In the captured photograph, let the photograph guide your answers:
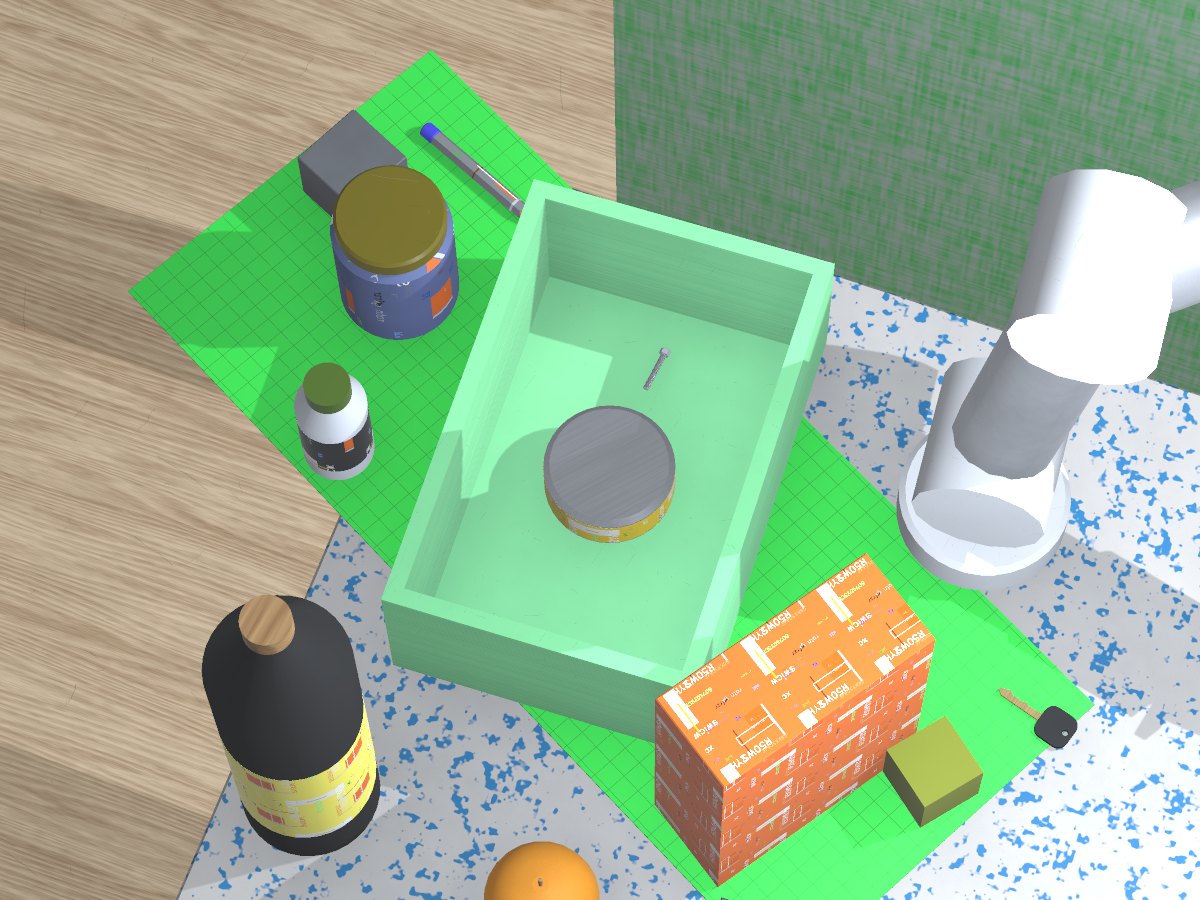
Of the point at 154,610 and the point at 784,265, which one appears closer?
the point at 784,265

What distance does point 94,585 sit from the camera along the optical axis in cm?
343.7

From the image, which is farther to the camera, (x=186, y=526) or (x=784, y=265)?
(x=186, y=526)

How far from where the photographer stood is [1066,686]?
96.30 inches

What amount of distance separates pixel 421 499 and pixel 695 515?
0.21 m

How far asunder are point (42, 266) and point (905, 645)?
4.978 feet

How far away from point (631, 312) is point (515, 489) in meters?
0.15

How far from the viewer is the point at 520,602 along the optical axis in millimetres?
2469

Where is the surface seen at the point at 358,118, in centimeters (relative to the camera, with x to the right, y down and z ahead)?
(-16.0, -22.0, 255.0)

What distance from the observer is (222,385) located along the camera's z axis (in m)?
2.53

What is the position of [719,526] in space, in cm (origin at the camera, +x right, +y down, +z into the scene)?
(7.7, 4.9, 248.7)

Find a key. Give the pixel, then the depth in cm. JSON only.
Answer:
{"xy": [1047, 721], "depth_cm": 243.4}

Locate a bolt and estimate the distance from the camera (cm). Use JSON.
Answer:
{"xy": [658, 364], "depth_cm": 252.7}

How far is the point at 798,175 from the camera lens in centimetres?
304.7

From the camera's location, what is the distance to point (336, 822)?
7.752 feet

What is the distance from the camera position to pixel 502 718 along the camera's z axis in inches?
96.21

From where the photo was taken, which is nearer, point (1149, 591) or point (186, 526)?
point (1149, 591)

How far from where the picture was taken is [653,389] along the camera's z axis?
2.52m

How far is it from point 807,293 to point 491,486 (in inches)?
9.77
